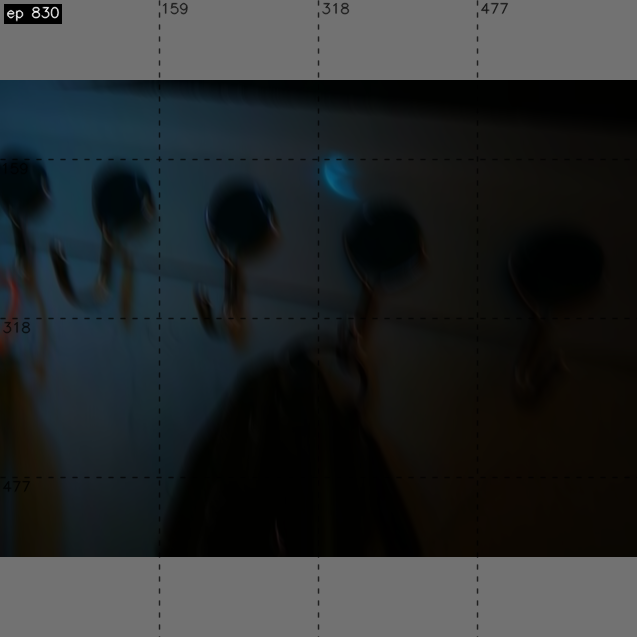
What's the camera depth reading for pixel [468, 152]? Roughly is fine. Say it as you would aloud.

Ten centimetres

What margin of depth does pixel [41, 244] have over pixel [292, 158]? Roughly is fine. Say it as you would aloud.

Two centimetres

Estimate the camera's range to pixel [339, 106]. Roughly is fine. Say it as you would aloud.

Eleven centimetres

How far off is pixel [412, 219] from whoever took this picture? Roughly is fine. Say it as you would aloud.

Ten centimetres

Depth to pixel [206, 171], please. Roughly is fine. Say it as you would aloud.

Twelve centimetres

